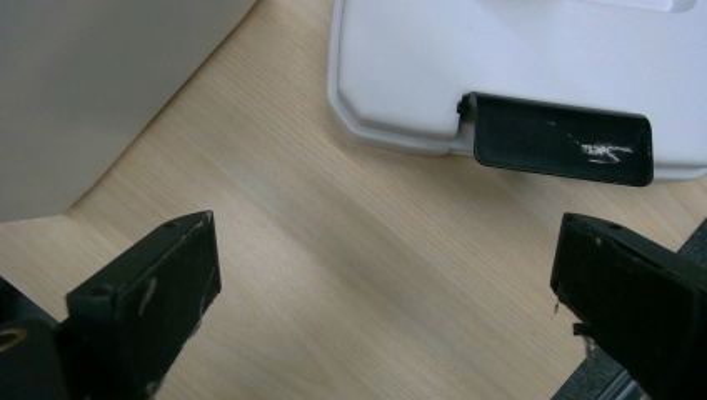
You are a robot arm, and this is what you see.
Out of the scuffed black clip located at (562,149) and the point at (199,135), which one is the farther away?
(A) the scuffed black clip located at (562,149)
(B) the point at (199,135)
B
What depth does the camera see the point at (416,255) at?
(A) 4.3 inches
(B) 2.6 inches
(C) 1.6 inches
(D) 7.0 inches
D
Give the depth of the point at (24,267) relative to the camera.
(A) 2.1 inches
(B) 7.0 inches
(C) 3.8 inches
(D) 1.2 inches
B
What's the distance to the point at (646,320) from the camera position?
(A) 1.5 inches
(B) 2.6 inches
B
Need to know how much deeper the point at (140,129) is than the point at (362,39).
1.0 inches.
Please report the distance between the lens and the point at (149,277).
(A) 4.7 inches
(B) 2.5 inches
B
Give the 3D distance separating the point at (149,277) and the scuffed black clip located at (562,149).
(A) 5.3 inches
(B) 9.6 inches
A
